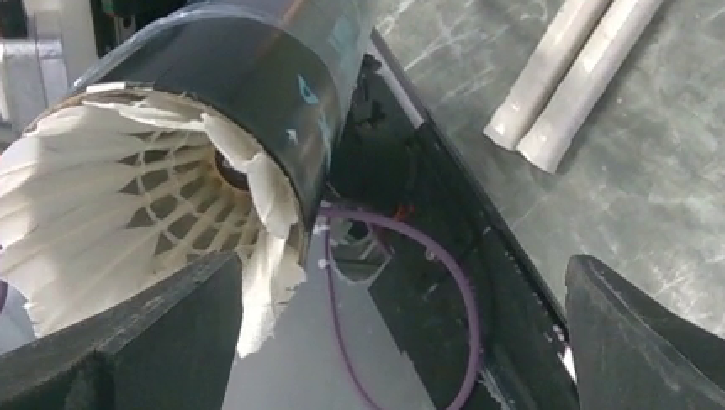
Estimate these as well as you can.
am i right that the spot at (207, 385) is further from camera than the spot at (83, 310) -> nope
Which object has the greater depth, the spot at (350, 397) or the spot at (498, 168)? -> spot at (350, 397)
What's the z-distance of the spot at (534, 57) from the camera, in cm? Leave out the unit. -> 48.1
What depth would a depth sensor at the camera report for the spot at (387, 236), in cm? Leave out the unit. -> 59.4
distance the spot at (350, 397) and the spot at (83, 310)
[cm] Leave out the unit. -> 45.7
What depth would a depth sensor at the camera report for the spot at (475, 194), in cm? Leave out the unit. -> 54.0
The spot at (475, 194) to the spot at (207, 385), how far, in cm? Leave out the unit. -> 42.7
